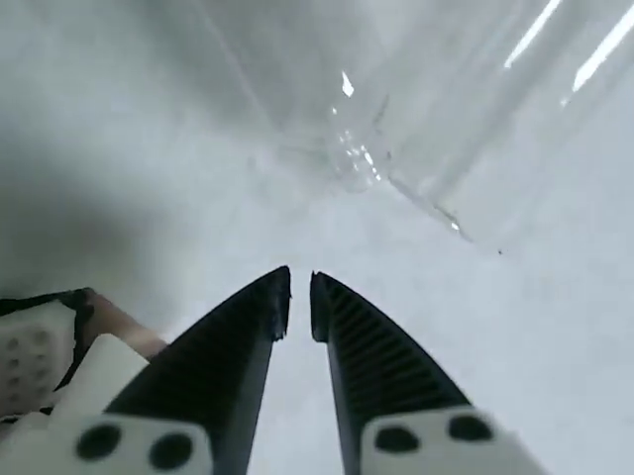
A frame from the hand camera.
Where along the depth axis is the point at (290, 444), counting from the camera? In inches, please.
Maybe 9.4 inches.

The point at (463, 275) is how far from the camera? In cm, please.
Roughly 21.1 centimetres.

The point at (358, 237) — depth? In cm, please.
It's roughly 20.0 centimetres from the lens.

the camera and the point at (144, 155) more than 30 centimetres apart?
nope

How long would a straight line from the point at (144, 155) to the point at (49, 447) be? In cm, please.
It's about 13.5 centimetres.

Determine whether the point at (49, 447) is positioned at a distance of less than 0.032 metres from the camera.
nope

